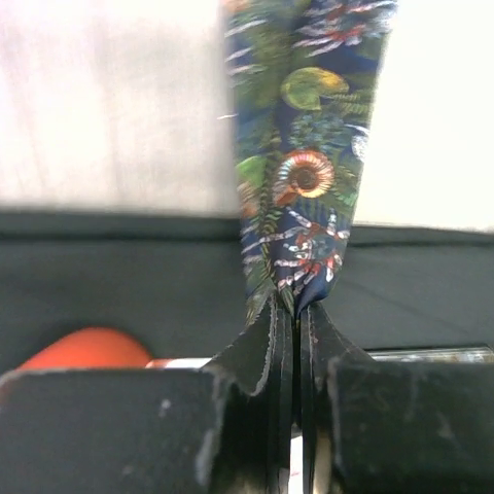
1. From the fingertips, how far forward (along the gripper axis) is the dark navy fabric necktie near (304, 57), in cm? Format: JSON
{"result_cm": 6.8}
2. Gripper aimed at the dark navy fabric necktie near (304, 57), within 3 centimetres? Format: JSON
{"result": false}
